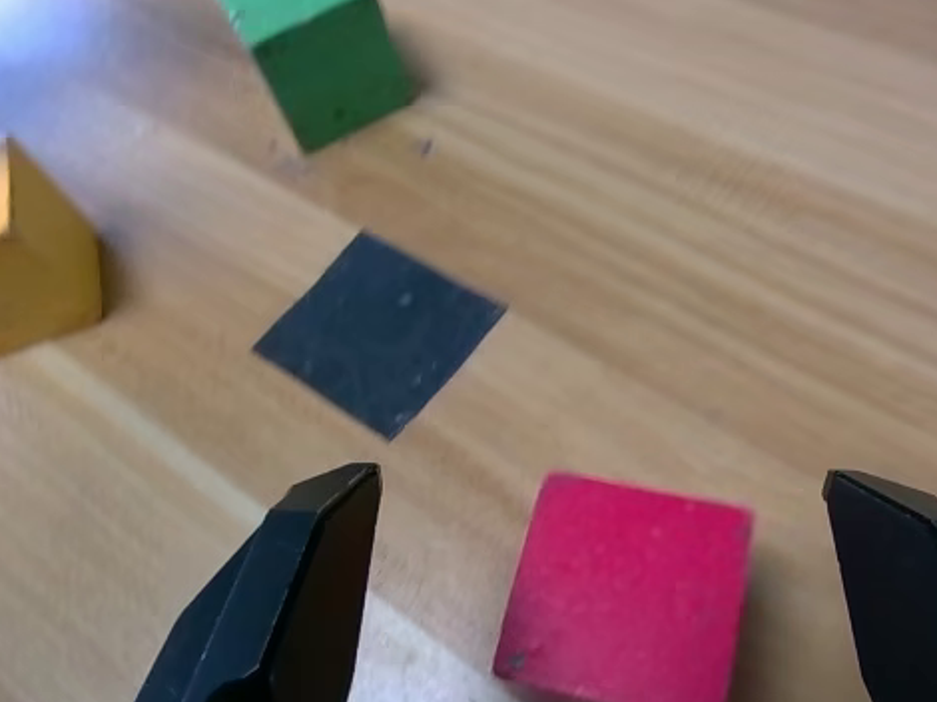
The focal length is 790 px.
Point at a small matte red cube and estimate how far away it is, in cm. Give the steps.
Pixel: (624, 603)
Opposite edges: (513, 585), (737, 630)
Span in the image = sqrt((737 - 513)^2 + (630 - 585)^2) = 228 px
Physical span ≈ 4.0 cm
Depth = focal length * physical span / span in the image = 790 * 4.0 / 228 = 13.9 cm
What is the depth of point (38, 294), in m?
0.220
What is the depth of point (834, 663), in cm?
16.3
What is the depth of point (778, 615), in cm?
17.0
